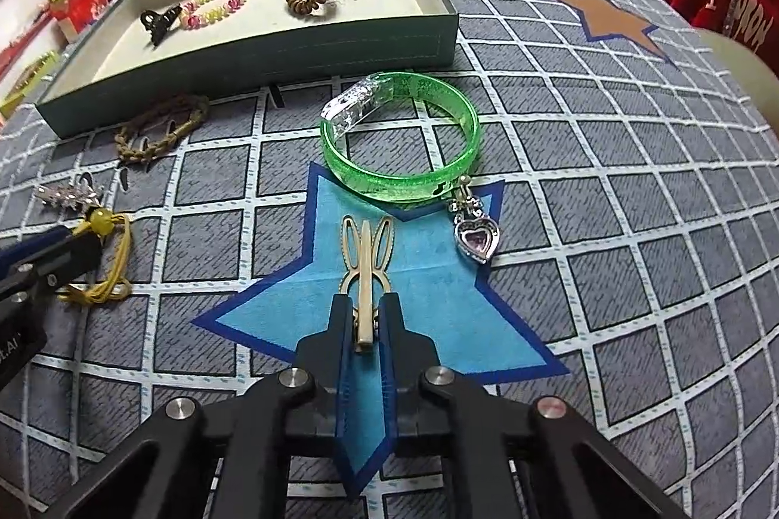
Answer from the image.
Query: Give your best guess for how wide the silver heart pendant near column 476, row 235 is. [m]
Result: Approximately 0.018m
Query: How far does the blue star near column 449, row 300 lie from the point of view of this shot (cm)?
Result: Approximately 13.0cm
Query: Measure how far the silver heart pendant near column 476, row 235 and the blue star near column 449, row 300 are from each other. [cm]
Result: Approximately 2.8cm
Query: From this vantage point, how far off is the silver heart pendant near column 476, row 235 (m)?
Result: Approximately 0.139m
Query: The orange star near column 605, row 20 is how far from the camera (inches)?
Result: Approximately 9.8in
